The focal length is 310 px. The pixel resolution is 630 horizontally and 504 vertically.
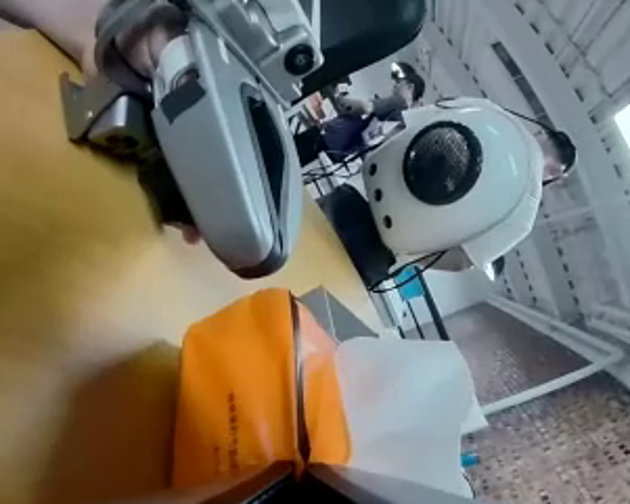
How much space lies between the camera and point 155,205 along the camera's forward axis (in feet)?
0.653

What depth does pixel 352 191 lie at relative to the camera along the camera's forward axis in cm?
84.2

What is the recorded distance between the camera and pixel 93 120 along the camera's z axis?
147 mm

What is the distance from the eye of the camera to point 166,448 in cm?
11.4

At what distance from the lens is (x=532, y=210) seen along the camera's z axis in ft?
1.740

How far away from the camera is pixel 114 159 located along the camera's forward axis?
17.8cm

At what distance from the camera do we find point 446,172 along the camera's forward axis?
577 millimetres
